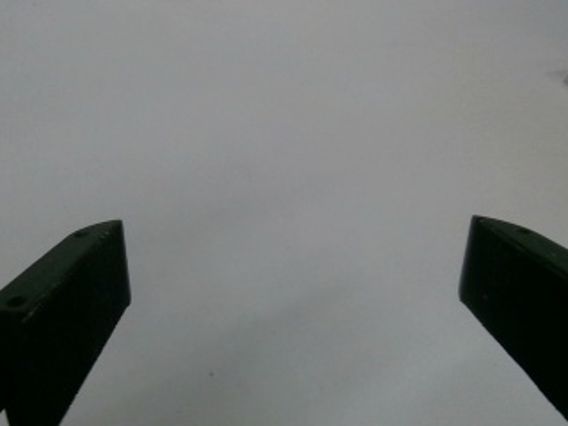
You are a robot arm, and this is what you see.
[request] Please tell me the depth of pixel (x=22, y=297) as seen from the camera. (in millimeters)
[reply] 60 mm.
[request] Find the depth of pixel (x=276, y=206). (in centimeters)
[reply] It's about 20.1 cm away.
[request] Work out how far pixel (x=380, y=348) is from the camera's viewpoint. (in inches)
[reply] It's about 6.2 in away.
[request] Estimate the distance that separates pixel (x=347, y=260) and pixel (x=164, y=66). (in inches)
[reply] approx 7.8 in
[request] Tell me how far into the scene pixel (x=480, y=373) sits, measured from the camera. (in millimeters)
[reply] 158 mm from the camera.
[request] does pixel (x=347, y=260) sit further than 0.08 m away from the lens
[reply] Yes
